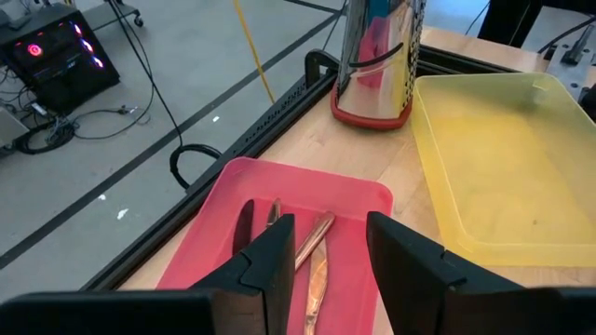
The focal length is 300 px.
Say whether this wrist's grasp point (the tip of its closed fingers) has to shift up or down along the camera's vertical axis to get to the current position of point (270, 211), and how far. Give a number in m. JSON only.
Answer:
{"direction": "down", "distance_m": 0.031}

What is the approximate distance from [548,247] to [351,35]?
0.986 ft

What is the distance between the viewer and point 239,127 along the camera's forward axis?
5.741 ft

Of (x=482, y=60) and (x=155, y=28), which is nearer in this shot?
(x=482, y=60)

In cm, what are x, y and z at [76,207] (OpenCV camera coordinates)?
(-110.5, 18.0, 147.2)

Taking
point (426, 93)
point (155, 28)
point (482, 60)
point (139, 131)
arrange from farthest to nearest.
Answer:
point (155, 28) > point (139, 131) > point (482, 60) > point (426, 93)

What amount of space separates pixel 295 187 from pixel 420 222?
151mm

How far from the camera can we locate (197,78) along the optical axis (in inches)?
82.79

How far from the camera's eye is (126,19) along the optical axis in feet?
8.663

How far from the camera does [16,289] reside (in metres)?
1.225

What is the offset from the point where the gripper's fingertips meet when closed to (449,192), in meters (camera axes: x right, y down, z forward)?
(0.141, 0.003, 0.195)

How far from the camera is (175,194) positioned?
1479 millimetres

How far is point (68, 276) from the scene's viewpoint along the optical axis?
1.242 m

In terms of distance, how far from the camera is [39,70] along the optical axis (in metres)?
1.808

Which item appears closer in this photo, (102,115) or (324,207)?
(324,207)

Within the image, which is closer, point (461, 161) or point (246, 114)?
point (461, 161)

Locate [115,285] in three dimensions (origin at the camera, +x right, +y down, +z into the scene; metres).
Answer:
(-0.201, 0.124, 0.323)

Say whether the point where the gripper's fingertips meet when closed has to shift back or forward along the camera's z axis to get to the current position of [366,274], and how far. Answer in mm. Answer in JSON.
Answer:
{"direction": "forward", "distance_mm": 209}

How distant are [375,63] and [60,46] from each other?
7.349ft

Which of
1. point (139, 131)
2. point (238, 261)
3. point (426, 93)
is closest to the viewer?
point (238, 261)

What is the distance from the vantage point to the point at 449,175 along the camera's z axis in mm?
390

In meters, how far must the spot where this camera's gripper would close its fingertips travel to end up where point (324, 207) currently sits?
0.257

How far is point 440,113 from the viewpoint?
0.449 metres

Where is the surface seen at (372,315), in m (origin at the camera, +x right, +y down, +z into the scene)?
(0.070, 0.140, 0.289)

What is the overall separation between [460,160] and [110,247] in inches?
56.62

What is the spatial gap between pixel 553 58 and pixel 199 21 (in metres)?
2.758

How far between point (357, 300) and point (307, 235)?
0.284 ft
